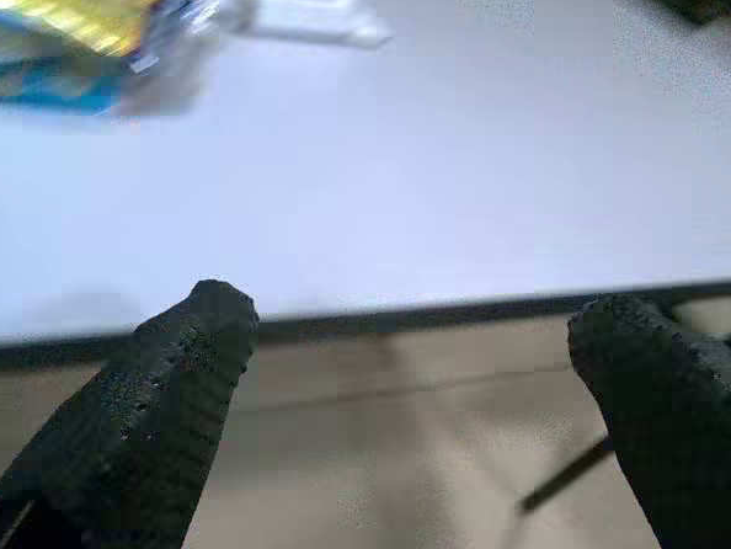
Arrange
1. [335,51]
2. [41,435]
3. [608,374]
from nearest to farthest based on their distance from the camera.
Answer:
[41,435] → [608,374] → [335,51]

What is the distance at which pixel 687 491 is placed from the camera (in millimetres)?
68

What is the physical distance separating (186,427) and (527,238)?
0.171 m

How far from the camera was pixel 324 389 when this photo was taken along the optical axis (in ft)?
2.855

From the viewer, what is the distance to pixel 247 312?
96 millimetres

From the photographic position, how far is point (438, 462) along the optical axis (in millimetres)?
845

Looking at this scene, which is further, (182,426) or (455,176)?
(455,176)

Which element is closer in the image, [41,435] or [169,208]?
[41,435]

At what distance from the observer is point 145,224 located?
6.40 inches

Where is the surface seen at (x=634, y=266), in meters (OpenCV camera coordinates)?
(0.117, -0.003, 0.213)

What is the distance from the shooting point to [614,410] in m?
0.085

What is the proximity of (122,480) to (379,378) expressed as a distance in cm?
87.8

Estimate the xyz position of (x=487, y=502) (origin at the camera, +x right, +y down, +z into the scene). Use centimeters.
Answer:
(20.3, 37.9, 82.2)

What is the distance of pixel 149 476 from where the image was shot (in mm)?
62

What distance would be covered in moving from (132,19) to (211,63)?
4.3 cm

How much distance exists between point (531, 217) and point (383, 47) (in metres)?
0.161

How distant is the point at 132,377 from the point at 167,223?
11.0 cm

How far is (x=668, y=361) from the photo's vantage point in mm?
74

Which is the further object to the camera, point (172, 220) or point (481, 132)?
point (481, 132)

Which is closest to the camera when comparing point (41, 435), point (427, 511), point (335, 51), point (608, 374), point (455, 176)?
point (41, 435)

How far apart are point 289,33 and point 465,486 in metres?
0.762

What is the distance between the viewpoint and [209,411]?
78 mm

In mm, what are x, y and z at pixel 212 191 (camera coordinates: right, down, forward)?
(-56, -30, 181)
